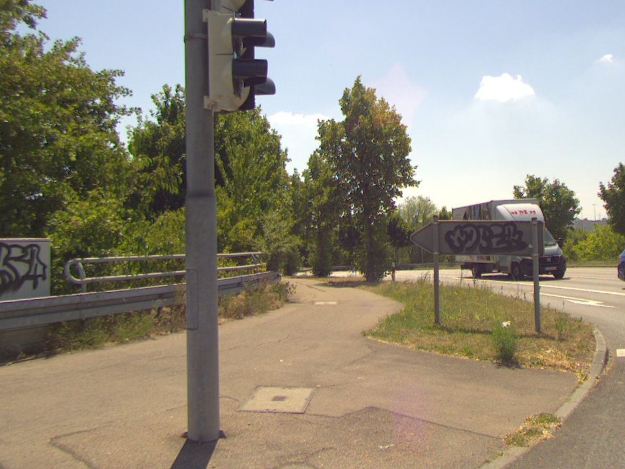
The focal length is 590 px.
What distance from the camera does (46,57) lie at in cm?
994

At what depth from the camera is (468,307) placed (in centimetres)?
936

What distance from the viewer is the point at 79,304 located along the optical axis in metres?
7.76

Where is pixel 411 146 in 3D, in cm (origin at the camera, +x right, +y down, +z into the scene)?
(421, -359, 2447)

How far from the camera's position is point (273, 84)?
471cm

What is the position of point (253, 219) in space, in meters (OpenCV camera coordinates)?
(-1.54, -0.40, 15.92)

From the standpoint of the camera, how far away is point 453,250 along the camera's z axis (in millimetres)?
8848

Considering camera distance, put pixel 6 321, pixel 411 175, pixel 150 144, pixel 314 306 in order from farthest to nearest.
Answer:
pixel 411 175
pixel 150 144
pixel 314 306
pixel 6 321

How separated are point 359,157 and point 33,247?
2093 centimetres

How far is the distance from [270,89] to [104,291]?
14.6 feet

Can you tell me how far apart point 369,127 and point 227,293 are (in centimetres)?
1483

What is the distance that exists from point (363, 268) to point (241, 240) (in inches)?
436

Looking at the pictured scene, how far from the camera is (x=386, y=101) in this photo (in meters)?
24.9

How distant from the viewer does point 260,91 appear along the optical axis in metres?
4.67

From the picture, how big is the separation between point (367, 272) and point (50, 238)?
18.3m

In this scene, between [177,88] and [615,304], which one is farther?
[177,88]

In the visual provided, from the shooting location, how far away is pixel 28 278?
7554mm

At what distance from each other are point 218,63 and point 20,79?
22.1 ft

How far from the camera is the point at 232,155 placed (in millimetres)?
17259

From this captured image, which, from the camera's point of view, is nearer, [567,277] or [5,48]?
[5,48]

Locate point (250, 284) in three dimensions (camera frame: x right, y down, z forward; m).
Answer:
(-1.20, 0.93, 11.84)

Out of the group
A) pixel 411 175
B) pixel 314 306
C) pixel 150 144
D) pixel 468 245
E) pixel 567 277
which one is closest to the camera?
pixel 468 245
